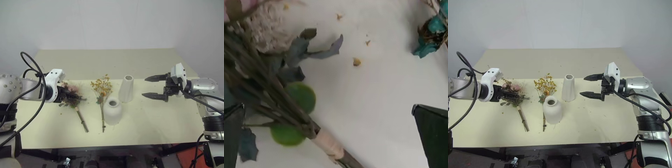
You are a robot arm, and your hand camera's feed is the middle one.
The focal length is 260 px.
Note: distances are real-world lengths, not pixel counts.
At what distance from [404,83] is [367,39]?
0.157ft

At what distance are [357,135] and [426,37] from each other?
3.73 inches

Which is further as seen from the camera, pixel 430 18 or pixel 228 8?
pixel 430 18

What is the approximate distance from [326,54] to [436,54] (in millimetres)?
96

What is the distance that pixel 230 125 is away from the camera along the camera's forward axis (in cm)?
8.4

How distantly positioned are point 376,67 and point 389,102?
30mm

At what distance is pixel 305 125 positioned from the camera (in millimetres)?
179

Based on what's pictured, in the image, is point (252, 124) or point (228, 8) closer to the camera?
point (228, 8)

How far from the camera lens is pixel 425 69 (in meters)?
0.226

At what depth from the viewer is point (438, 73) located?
0.229 metres

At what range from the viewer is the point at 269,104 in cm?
16.6

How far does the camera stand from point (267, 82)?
16.1 cm

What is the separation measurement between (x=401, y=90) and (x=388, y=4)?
0.073m

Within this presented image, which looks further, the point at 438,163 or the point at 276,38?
the point at 276,38

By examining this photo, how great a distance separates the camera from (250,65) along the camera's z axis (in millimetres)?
149

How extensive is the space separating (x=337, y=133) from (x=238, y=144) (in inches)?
4.56

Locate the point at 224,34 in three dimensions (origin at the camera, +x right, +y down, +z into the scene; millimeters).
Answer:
(-64, -29, 143)

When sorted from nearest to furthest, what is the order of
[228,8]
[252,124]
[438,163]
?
[438,163] → [228,8] → [252,124]

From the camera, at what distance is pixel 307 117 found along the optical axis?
0.179m

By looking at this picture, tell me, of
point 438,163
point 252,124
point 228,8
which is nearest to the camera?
point 438,163

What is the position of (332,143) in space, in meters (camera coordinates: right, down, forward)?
(-0.003, 0.046, 0.195)

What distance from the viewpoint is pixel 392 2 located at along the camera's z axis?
225 mm

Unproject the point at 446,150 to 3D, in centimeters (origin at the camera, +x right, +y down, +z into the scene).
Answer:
(3.5, 2.1, 8.5)
